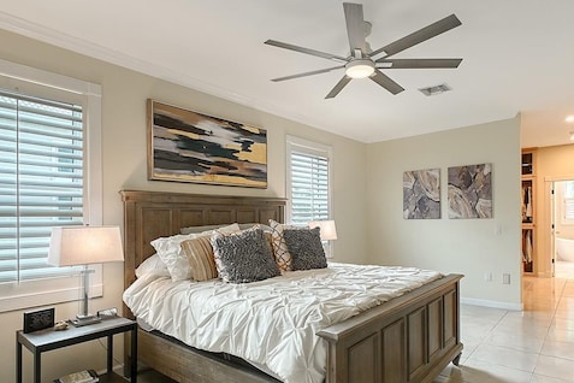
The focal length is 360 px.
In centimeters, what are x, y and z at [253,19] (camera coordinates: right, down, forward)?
(-24, -121, 266)

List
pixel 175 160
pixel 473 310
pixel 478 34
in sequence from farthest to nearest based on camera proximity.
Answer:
pixel 473 310 > pixel 175 160 > pixel 478 34

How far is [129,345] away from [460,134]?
5123mm

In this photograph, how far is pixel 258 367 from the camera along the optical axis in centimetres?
194

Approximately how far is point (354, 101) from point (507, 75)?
5.31 feet

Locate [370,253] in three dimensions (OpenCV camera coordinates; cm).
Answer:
(149, 112, 631)

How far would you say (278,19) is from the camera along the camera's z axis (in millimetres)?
2654

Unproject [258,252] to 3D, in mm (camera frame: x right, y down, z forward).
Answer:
(-230, 495, 2865)

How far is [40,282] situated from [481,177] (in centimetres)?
536

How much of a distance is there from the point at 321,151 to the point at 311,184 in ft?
1.93

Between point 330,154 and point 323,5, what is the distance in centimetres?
322

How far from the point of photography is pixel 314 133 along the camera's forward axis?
5293mm

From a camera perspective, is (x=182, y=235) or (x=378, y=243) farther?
(x=378, y=243)

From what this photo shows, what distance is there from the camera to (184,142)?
3596 millimetres

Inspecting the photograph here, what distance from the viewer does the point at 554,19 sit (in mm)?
2611

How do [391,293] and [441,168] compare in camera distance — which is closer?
[391,293]

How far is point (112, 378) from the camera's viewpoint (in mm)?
2610

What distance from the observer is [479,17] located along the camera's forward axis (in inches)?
102

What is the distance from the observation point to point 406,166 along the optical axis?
19.6 feet

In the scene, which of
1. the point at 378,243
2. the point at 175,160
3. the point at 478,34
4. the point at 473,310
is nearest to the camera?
the point at 478,34

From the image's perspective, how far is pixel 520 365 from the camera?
297cm

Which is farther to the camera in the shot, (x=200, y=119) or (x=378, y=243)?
(x=378, y=243)

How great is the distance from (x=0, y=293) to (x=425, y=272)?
125 inches
